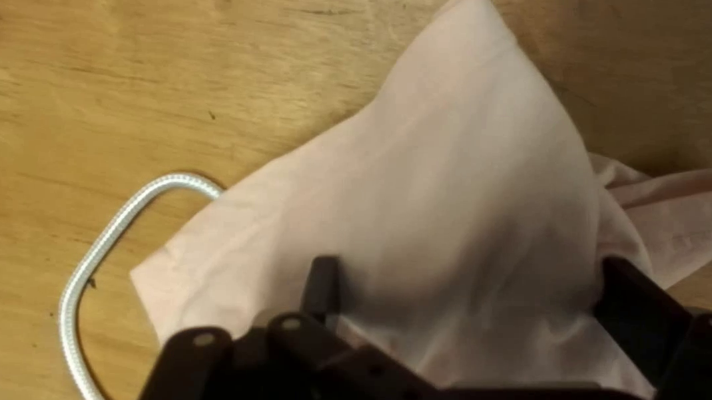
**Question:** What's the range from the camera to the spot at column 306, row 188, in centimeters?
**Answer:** Approximately 18.0 cm

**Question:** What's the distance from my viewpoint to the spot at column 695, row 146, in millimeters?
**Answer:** Approximately 165 mm

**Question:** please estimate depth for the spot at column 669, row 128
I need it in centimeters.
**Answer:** Approximately 16.5 cm

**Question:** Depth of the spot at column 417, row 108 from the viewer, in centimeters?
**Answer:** Approximately 16.3 cm

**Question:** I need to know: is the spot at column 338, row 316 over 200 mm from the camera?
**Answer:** No

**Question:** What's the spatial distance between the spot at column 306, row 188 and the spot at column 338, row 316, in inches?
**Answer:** Approximately 2.0 in

